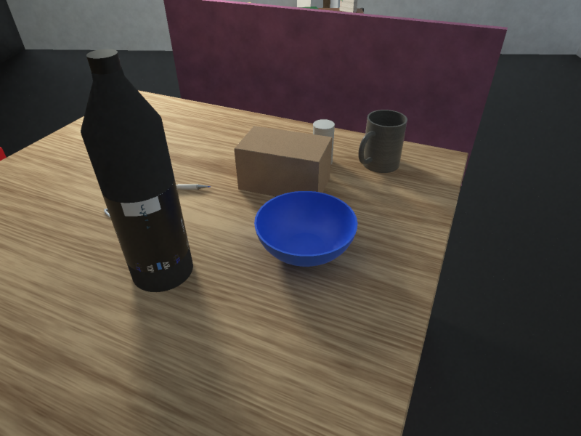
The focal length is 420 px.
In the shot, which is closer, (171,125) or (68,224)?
(68,224)

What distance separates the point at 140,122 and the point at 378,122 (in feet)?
1.671

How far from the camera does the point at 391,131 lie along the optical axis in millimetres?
766

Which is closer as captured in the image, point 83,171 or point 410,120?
point 83,171

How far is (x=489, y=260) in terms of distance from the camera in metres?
1.719

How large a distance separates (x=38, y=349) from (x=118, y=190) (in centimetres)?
22.6

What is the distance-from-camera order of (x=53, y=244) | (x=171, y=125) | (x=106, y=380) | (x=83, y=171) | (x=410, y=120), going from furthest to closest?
(x=410, y=120) → (x=171, y=125) → (x=83, y=171) → (x=53, y=244) → (x=106, y=380)

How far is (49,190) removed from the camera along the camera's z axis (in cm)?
78.5

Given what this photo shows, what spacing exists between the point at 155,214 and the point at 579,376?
56.10 inches

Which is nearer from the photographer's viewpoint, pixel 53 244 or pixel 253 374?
pixel 253 374

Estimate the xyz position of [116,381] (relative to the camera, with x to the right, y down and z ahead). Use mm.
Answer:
(-199, 188, 484)

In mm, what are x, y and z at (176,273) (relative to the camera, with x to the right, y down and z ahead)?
(-157, 77, 585)

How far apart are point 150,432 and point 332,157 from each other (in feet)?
1.968

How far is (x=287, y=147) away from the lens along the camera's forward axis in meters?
0.727

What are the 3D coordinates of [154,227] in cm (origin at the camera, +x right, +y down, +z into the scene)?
(-16.8, 1.2, 52.3)

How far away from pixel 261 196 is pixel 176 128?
0.341m

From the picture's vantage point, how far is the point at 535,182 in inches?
84.68

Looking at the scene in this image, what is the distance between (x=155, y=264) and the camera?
55.6cm

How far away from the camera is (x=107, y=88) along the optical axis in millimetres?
434

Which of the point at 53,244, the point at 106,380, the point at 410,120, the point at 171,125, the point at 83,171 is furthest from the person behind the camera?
the point at 410,120

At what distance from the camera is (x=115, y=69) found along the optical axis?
431 millimetres

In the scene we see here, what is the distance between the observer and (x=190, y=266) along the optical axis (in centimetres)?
61.2

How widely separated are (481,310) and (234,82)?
1.155 meters
